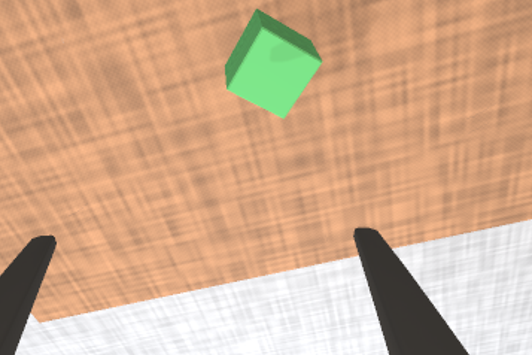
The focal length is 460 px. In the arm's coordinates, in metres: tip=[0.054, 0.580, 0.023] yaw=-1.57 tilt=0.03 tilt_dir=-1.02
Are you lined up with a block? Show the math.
Block: pixel (271, 64)
Spot straight below the gripper: (205, 94)
Offset right in the image ≈ 0.031 m
Offset up in the image ≈ 0.025 m
Image right, in the arm's axes = (cos(yaw), sin(yaw)) = (cos(-1.57), sin(-1.57)) = (0.001, -1.000)
Image up, in the arm's axes = (-sin(yaw), cos(yaw)) = (1.000, 0.001)
Move = offset right × image right + offset up × image up = 0.031 × (0.001, -1.000) + 0.025 × (1.000, 0.001) = (0.025, -0.031) m
New position = tip + move = (0.054, 0.580) + (0.025, -0.031) = (0.079, 0.549) m
Distance to move = √(0.025² + (-0.031)²) = 0.040 m
Lined up (within 0.02 m)? 0.040 ≥ 0.02, so no
